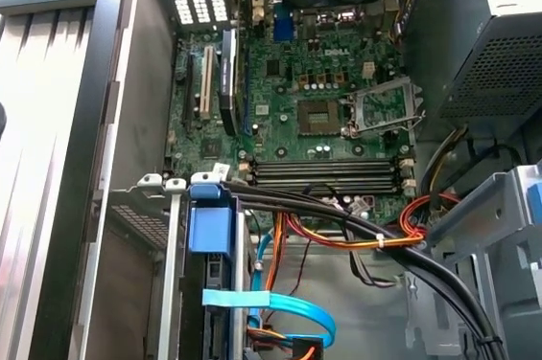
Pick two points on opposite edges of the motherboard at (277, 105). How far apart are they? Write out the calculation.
True span ≈ 25.1 cm
Opposite edges: (172, 90), (410, 125)
Span in the image = √((410 − 172)² + (125 − 90)²) = 241 px
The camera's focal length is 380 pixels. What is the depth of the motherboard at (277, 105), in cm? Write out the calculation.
Distance = focal length × true span ÷ span in the image = 380 × 25.1 ÷ 241 = 39.6 cm
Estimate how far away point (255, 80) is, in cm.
41.3
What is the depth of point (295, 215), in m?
0.30
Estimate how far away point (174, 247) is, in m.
0.22
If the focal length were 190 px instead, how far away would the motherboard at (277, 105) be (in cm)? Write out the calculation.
Distance = focal length × true span ÷ span in the image = 190 × 25.1 ÷ 241 = 19.8 cm
